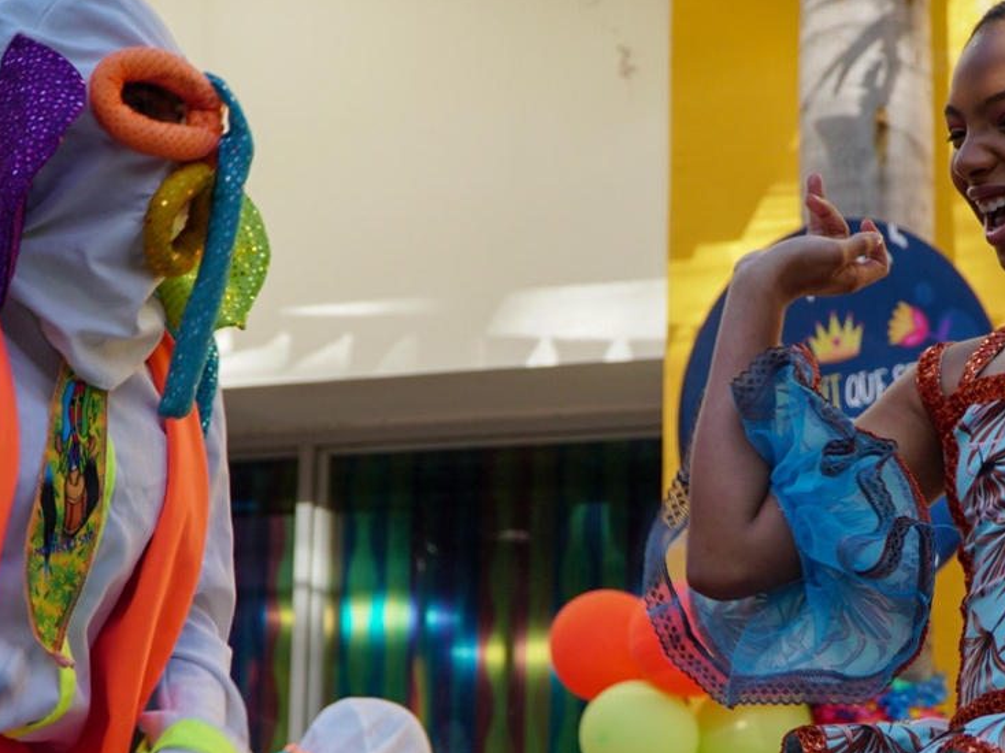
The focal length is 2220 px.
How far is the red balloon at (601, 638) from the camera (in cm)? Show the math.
Edge pixels: (594, 589), (593, 698)
Physical size ≈ 26.8 cm
Size in the image = √((594 - 593)² + (698 - 589)²) = 109 px
Distance = focal length × physical size / size in the image = 2220 × 26.8 / 109 = 545.8 cm
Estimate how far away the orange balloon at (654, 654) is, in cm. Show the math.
Edge pixels: (637, 601), (703, 694)
Physical size ≈ 27.1 cm
Size in the image = √((703 - 637)² + (694 - 601)²) = 114 px
Distance = focal length × physical size / size in the image = 2220 × 27.1 / 114 = 527.7 cm
